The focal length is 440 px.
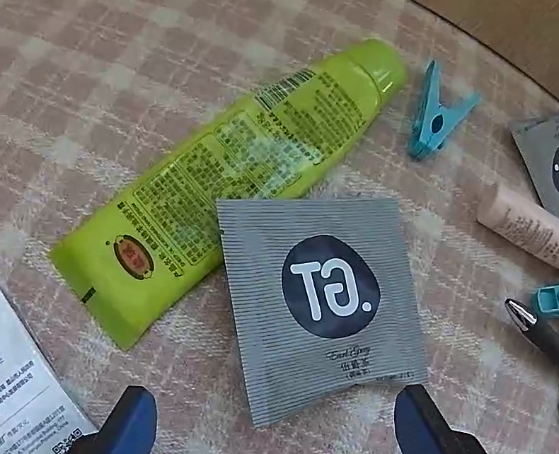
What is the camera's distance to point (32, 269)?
0.15 metres

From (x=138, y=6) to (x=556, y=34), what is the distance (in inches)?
9.43

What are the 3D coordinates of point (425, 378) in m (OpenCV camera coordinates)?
(0.061, 0.062, 0.166)

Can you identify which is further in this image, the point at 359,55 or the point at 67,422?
the point at 359,55

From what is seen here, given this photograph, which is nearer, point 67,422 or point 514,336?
point 67,422

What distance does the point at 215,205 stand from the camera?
160 mm

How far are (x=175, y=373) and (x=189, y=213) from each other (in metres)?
0.06

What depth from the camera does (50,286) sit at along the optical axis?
5.78 inches

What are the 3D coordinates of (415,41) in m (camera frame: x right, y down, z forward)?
(0.077, -0.108, 0.225)

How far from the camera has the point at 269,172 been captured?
0.546 ft

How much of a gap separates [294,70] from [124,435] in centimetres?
17.2

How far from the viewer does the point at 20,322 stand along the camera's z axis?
0.14 m

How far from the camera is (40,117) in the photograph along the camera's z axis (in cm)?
16.5

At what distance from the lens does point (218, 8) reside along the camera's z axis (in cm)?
20.2

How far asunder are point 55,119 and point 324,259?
12.9 cm

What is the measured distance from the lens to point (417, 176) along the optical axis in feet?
0.64

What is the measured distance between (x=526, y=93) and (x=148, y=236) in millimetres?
240

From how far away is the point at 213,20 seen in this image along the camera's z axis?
0.652 feet

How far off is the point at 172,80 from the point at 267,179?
67 mm

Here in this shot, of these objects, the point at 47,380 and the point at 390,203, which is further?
the point at 390,203

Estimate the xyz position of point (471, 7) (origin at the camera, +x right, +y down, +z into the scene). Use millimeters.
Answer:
(115, -137, 222)
